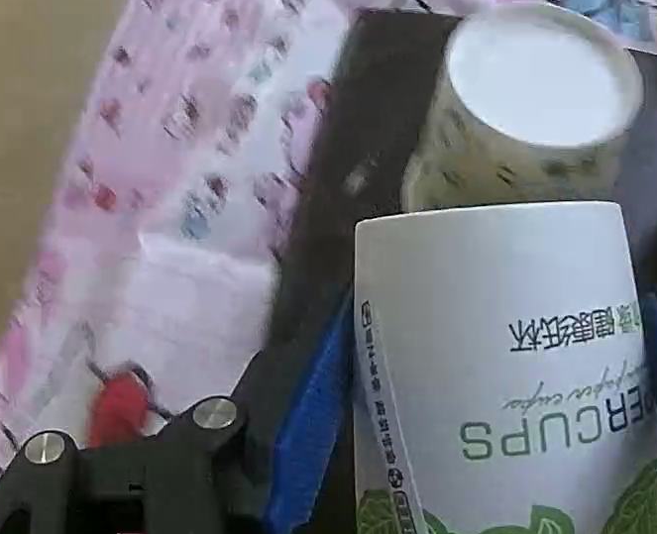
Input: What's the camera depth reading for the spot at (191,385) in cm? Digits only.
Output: 19.3
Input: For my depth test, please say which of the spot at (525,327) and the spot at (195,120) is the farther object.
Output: spot at (195,120)
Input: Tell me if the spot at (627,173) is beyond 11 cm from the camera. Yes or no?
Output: Yes
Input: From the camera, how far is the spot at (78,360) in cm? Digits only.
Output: 21.2
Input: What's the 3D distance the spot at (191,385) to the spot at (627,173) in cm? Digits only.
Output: 17.6
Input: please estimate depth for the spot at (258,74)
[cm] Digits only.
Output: 24.6
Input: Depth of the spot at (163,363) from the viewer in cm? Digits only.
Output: 19.7
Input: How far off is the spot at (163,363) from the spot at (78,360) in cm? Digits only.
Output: 4.0
